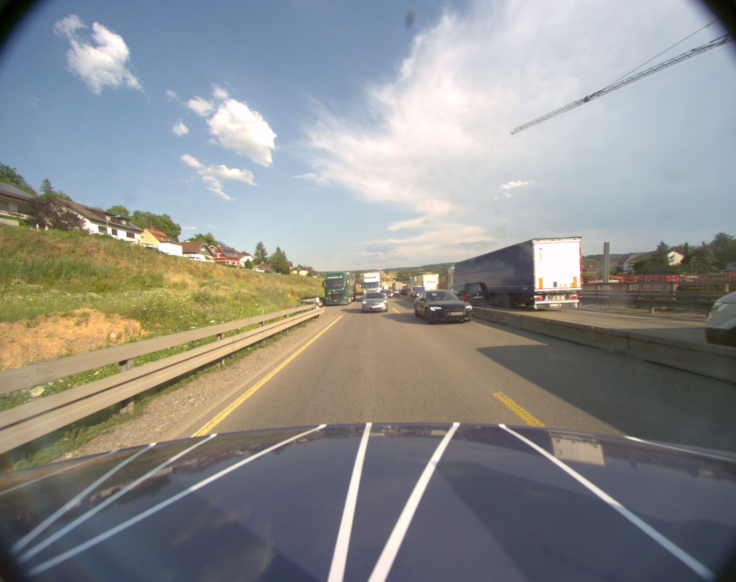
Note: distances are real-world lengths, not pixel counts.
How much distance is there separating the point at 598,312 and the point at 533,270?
4067 millimetres

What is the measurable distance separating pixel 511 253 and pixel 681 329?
28.3ft

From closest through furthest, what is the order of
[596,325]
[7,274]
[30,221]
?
1. [596,325]
2. [7,274]
3. [30,221]

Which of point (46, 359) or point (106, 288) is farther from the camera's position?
point (106, 288)

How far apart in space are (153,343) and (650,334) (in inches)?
602

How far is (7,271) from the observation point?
14.5 metres

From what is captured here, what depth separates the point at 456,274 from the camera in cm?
2718

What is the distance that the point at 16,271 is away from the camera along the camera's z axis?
593 inches

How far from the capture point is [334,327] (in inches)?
466

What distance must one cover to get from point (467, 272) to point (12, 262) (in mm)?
31383

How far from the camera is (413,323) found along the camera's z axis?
12412mm

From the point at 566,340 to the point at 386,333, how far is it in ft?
18.2

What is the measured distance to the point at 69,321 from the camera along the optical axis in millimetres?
7581

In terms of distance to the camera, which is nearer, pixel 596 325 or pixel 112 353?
pixel 112 353

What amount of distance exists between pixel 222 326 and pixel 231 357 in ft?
23.9

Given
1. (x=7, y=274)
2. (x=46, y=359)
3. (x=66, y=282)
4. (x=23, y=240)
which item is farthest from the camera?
(x=23, y=240)

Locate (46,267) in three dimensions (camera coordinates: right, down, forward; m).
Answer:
(-20.10, -1.65, 16.11)

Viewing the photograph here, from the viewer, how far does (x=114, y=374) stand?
9.79 ft

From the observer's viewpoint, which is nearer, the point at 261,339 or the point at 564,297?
the point at 261,339

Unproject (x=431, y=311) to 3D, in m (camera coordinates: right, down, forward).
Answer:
(2.73, 0.76, 11.39)

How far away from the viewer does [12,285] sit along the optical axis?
47.3 ft

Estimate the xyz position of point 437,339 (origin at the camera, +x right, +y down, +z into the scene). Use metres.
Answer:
(2.20, 1.47, 8.34)

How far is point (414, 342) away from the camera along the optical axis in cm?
798
